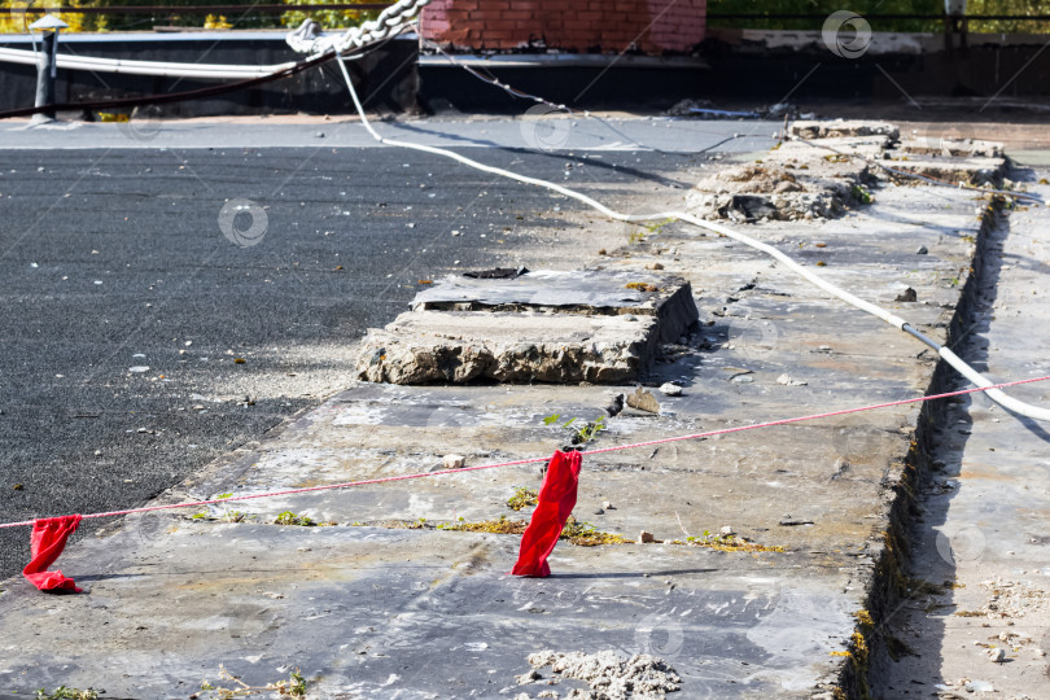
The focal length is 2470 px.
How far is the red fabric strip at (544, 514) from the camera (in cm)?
534.0
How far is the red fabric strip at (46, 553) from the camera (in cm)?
521.9
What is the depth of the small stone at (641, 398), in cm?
782.0
